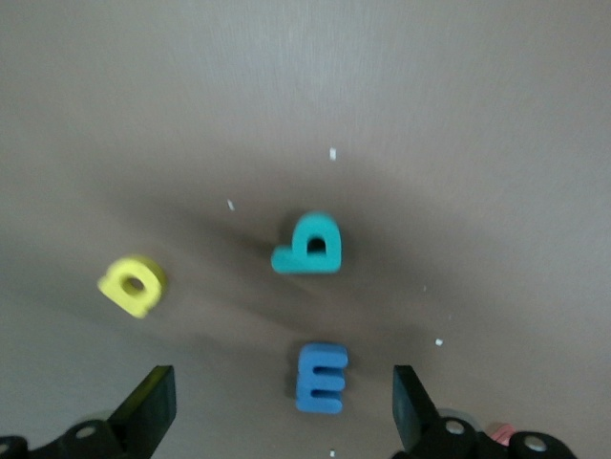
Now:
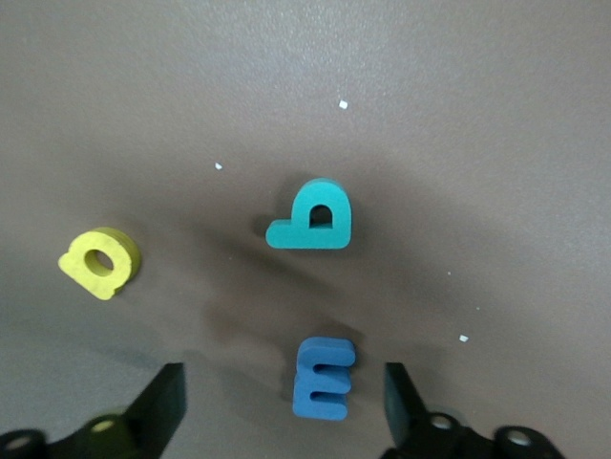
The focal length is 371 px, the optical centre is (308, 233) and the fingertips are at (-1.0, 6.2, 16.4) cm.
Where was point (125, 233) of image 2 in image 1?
[154, 261]
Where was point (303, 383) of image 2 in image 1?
[305, 383]
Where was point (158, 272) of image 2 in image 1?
[181, 292]
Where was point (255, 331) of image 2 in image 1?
[261, 339]
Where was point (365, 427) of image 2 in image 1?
[358, 418]
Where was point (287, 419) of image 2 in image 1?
[292, 413]
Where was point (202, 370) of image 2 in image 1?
[218, 373]
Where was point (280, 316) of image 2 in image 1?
[283, 325]
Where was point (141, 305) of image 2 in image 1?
[168, 321]
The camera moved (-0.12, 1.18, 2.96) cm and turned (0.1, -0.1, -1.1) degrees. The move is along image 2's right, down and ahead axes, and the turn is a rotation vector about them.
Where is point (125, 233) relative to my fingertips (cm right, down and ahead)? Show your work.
In image 1: (154, 261)
Lens distortion: small
Corrected for the turn = (154, 261) rotated by (-0.1, 0.1, 1.1) degrees = (154, 259)
Parallax in x = 154 - 125 = 29 px
Pixels from centre = 154 - 308 = -154 px
Depth = (focal length * move right - pixels from centre * move ahead) / parallax = (371 * (-0.12) - (-154) * 2.96) / 29 = (-44.52 - (-455.84)) / 29 = 411.32 / 29 = 14.2 cm
Right of the camera = (x - centre x) * depth / focal length = (125 - 308) * 14.2 / 371 = -7.0 cm
Down from the camera = (y - centre y) * depth / focal length = (233 - 233) * 14.2 / 371 = 0.0 cm
From the fingertips = (right, down, depth) - fingertips = (-7.0, 0.0, 14.2) - (-1.0, 6.2, 16.4) = (-6.0, -6.2, -2.2) cm
Between the fingers? no
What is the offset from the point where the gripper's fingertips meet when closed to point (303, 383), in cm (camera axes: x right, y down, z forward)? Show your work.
In image 1: (305, 383)
Lens distortion: small
Corrected for the turn = (305, 383) rotated by (-0.1, 0.1, 1.1) degrees = (303, 384)
Parallax in y = 384 - 383 = 1 px, too small to triangulate
Depth by eye: about 15.7 cm
Right of the camera = (x - centre x) * depth / focal length = (303 - 308) * 15.7 / 371 = -0.2 cm
Down from the camera = (y - centre y) * depth / focal length = (383 - 233) * 15.7 / 371 = 6.3 cm
From the fingertips = (right, down, depth) - fingertips = (-0.2, 6.3, 15.7) - (-1.0, 6.2, 16.4) = (0.8, 0.1, -0.7) cm
Between the fingers? yes
